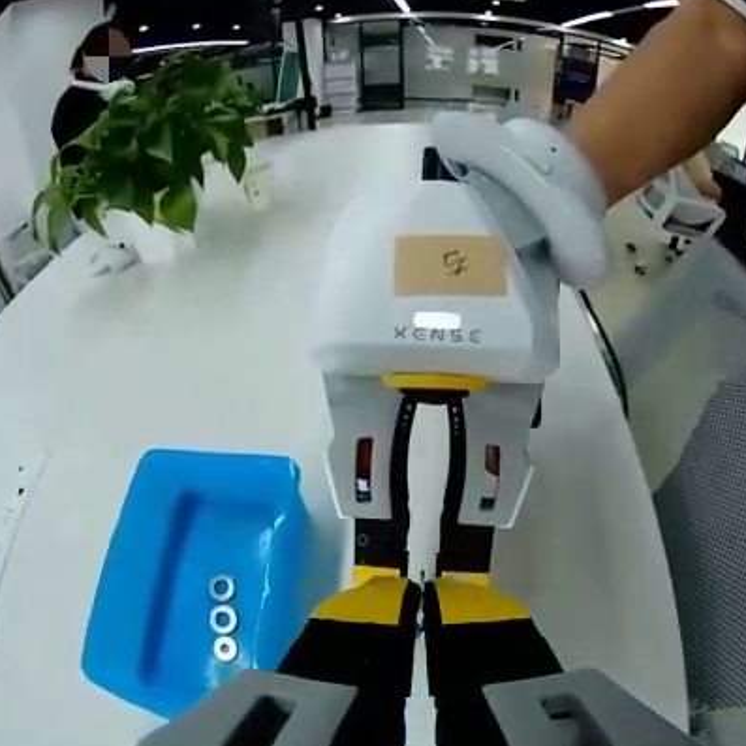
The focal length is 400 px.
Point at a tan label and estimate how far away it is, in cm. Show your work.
Position in the image: (433, 265)
Opposite edges: (395, 265), (504, 265)
Size in pixels = 504 - 395 = 109 px
Actual size ≈ 2.5 cm
Distance = focal length * actual size / size in pixels = 400 * 2.5 / 109 = 9.2 cm
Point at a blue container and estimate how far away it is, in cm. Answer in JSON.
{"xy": [207, 515], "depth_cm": 25.2}
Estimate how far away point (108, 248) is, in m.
0.515
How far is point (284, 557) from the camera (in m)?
0.205
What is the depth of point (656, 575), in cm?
21.6
